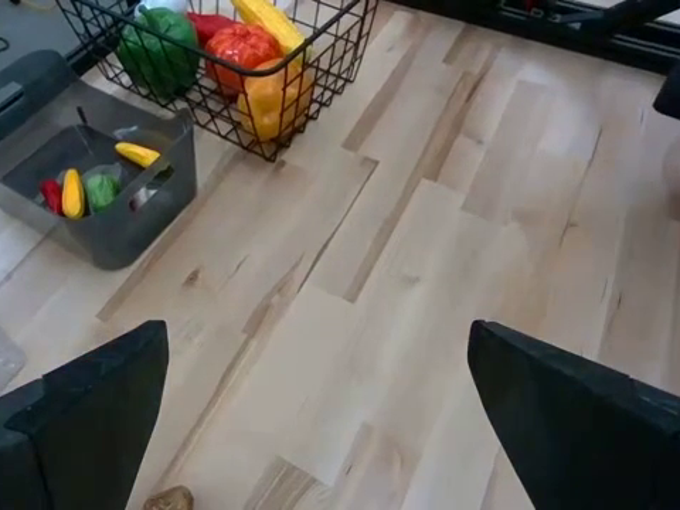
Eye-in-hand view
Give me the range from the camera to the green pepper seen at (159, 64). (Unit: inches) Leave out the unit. 18.0
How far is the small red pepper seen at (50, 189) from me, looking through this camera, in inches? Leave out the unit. 16.5
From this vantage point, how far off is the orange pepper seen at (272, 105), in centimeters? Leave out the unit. 41.7
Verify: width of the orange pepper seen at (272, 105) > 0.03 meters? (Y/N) Y
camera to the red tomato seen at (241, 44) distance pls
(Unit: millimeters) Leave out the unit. 459
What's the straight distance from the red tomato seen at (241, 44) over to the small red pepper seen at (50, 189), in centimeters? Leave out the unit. 23.3
